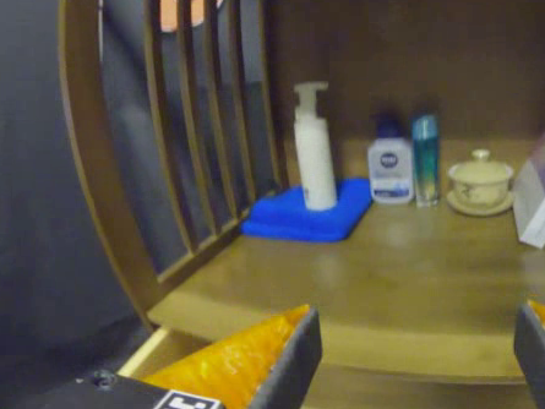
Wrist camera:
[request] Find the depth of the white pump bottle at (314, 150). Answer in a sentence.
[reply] Its depth is about 496 millimeters.
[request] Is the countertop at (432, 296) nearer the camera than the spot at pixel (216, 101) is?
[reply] Yes.
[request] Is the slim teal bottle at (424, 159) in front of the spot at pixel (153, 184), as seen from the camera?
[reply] Yes.
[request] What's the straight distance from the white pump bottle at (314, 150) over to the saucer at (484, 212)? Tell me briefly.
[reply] About 232 millimeters.
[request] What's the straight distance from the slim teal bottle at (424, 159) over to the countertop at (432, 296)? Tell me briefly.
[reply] Roughly 233 millimeters in a straight line.
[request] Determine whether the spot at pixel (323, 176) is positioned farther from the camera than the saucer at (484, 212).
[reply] Yes.
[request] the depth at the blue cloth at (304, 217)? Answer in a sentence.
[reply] That's 482 millimeters.
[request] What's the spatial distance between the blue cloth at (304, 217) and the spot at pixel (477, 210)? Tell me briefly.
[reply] About 212 millimeters, straight-line.
